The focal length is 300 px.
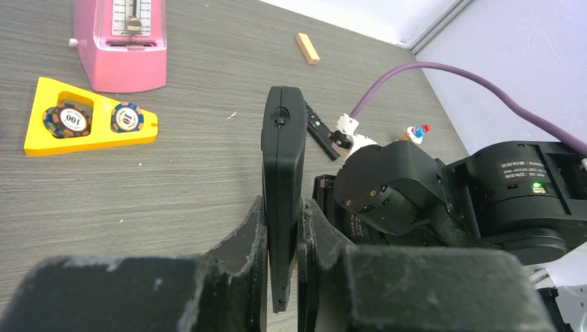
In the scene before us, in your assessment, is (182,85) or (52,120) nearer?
(52,120)

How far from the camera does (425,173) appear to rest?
0.21 m

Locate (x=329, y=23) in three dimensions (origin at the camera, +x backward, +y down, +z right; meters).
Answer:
(-0.772, -0.371, 0.094)

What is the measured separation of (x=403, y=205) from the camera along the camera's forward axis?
0.707 ft

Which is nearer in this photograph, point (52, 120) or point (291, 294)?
point (52, 120)

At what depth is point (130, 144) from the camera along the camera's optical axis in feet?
1.20

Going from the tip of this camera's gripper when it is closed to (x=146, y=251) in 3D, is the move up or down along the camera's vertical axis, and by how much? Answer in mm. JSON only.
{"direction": "down", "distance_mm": 73}

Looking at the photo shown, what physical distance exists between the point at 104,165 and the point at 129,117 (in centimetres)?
6.4

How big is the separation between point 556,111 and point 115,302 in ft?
3.00

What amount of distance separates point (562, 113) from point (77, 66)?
36.93 inches

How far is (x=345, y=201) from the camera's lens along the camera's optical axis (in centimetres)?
22.8

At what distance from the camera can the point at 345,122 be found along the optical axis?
350 mm

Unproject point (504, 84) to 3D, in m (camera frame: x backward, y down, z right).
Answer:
(-0.771, -0.216, 0.552)

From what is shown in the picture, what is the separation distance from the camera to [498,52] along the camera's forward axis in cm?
78.4

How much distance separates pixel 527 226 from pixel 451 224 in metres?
0.04

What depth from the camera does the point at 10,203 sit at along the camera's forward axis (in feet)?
0.93

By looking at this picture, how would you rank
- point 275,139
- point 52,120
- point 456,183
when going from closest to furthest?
point 275,139 < point 456,183 < point 52,120

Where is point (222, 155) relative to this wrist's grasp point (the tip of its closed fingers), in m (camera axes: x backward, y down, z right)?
(-0.275, -0.034, -0.097)

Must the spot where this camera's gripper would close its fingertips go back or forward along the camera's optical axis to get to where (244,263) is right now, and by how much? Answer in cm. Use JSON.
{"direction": "back", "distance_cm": 8.0}

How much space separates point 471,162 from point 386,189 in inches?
3.42

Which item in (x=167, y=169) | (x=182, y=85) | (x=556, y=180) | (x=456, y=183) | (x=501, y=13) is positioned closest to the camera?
(x=556, y=180)

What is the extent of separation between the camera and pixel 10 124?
1.028 feet

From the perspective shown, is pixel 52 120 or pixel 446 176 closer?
pixel 446 176

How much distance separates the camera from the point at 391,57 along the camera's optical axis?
0.86 metres

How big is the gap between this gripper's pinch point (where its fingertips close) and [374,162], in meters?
0.10

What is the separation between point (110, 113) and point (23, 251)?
16.7cm

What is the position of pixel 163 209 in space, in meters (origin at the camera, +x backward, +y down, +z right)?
(-0.350, 0.050, -0.152)
